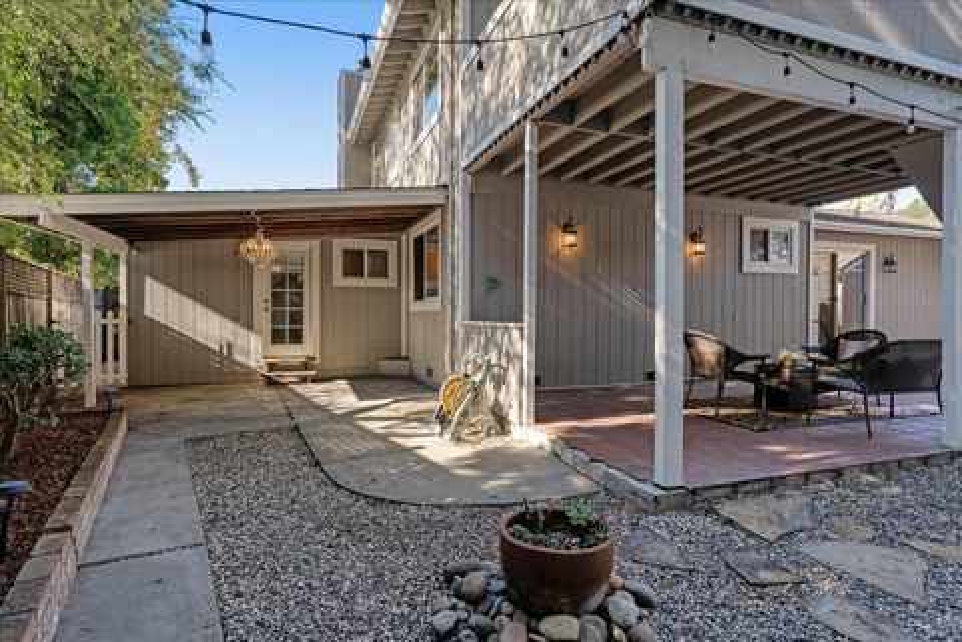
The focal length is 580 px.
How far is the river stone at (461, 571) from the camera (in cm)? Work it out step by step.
Edge pixels: (442, 575), (483, 560)
Actual span ≈ 19.4 cm
Span in pixels = √((483 − 442)² + (575 − 560)²) = 44 px
Depth = focal length × actual span ÷ span in pixels = 580 × 19.4 ÷ 44 = 255.7 cm
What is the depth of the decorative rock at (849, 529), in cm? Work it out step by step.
Edge pixels: (829, 522), (874, 534)
Actual span ≈ 25.5 cm
Span in pixels = √((874 − 829)² + (534 − 522)²) = 47 px
Depth = focal length × actual span ÷ span in pixels = 580 × 25.5 ÷ 47 = 314.7 cm
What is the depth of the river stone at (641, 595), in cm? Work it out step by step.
Edge pixels: (626, 580), (655, 607)
Actual span ≈ 16.1 cm
Span in pixels = √((655 − 626)² + (607 − 580)²) = 40 px
Depth = focal length × actual span ÷ span in pixels = 580 × 16.1 ÷ 40 = 233.4 cm
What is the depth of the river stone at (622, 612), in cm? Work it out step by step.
Edge pixels: (611, 595), (632, 626)
Actual span ≈ 14.0 cm
Span in pixels = √((632 − 611)² + (626 − 595)²) = 37 px
Depth = focal length × actual span ÷ span in pixels = 580 × 14.0 ÷ 37 = 219.5 cm
